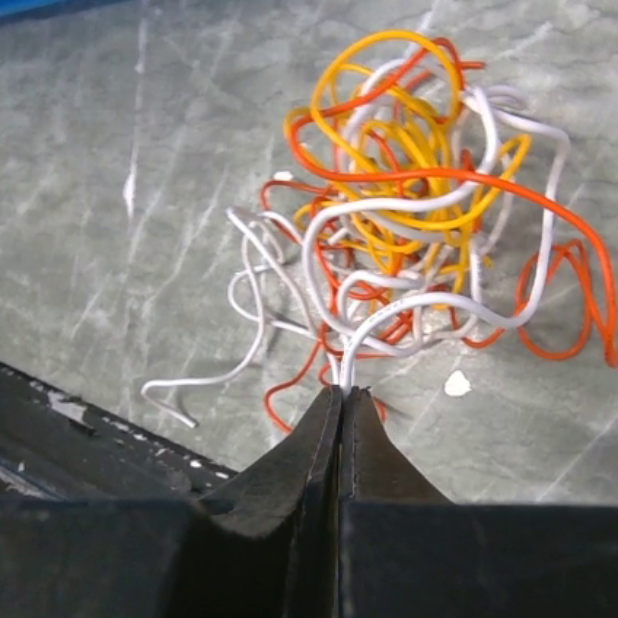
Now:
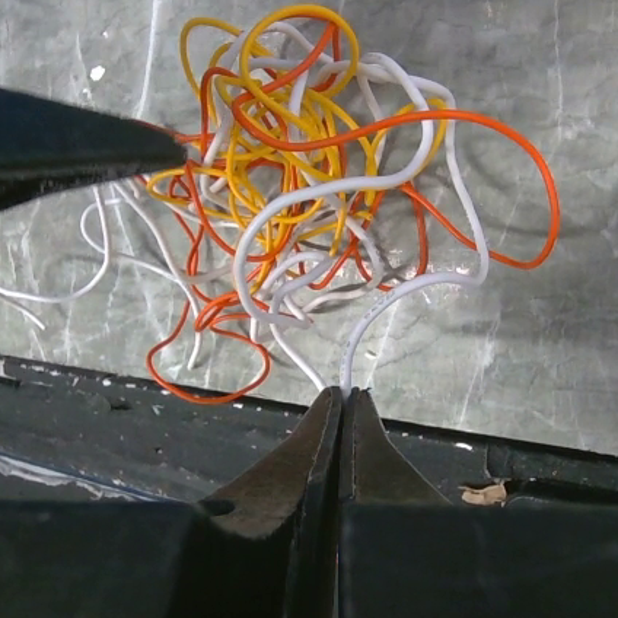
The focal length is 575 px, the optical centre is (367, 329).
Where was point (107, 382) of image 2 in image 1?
[196, 464]
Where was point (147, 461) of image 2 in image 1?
hidden
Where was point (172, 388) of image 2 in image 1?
hidden
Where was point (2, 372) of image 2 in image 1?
[79, 417]
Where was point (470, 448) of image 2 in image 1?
out of view
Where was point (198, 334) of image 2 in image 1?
hidden
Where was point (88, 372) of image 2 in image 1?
[177, 447]
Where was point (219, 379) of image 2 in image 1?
hidden
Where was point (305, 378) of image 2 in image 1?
hidden
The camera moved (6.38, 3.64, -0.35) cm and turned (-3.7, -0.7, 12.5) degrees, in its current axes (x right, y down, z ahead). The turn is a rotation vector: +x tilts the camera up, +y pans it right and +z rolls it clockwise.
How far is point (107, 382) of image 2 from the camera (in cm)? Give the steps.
Same point in image 1: (196, 464)
Lens distortion: small
Without the rotation = (196, 464) rotated by (3.7, 0.7, -12.5) degrees = (235, 458)
Shift in x = 235 − 107 = 128 px
Pixels from centre = 235 − 367 = -132 px
Depth = (focal length × move right − pixels from centre × move ahead) / shift = (575 × 6.38 − (-132) × (-0.35)) / 128 = (3668.5 − 46.2) / 128 = 3622.3 / 128 = 28.3 cm
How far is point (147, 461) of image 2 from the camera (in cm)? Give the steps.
Same point in image 1: hidden, so can't triangulate
Depth by eye ≈ 28.7 cm
